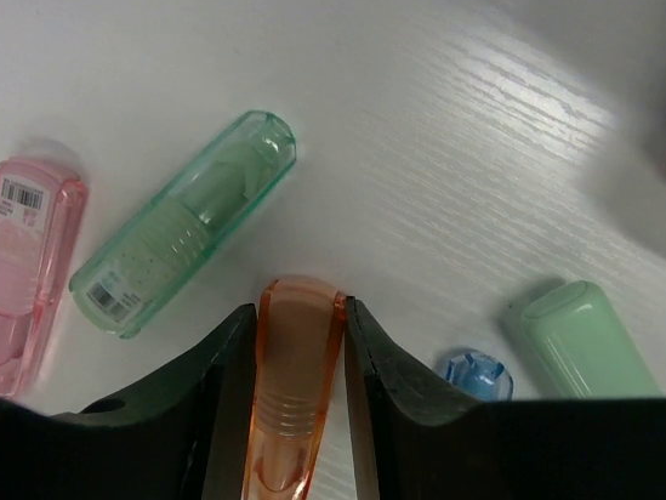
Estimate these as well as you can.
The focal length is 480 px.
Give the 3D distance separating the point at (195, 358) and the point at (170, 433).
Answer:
0.044 m
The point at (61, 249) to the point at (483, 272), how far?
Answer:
0.130 m
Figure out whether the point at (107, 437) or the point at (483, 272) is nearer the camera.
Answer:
The point at (107, 437)
